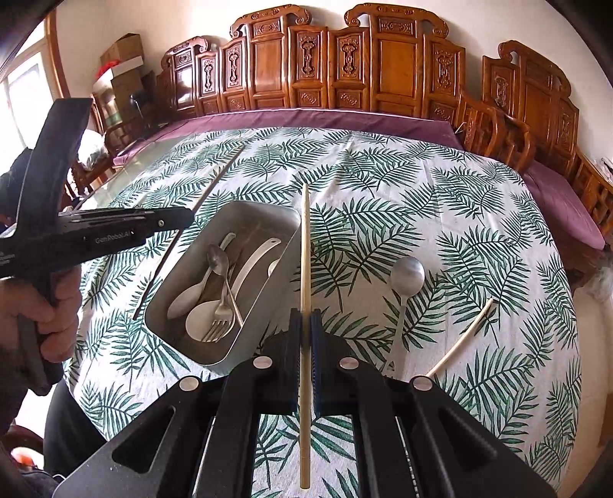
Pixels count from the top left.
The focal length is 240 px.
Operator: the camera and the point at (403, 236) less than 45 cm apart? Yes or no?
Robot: Yes.
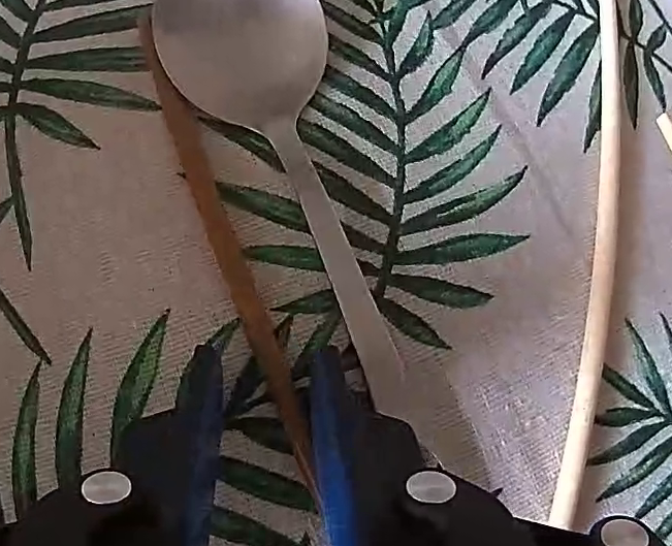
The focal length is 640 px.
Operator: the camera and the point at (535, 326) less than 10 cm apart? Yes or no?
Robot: No.
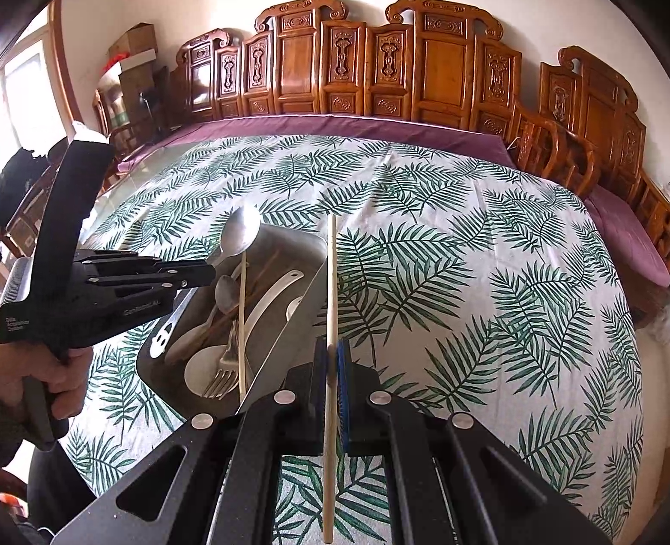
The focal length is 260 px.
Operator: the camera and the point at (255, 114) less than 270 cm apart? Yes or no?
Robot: Yes.
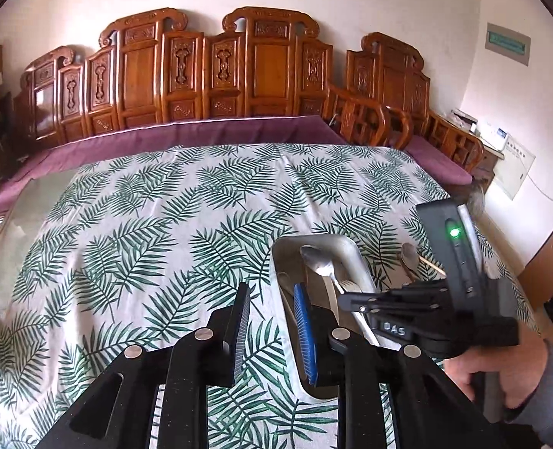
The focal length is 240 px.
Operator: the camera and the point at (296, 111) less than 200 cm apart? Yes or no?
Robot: Yes.
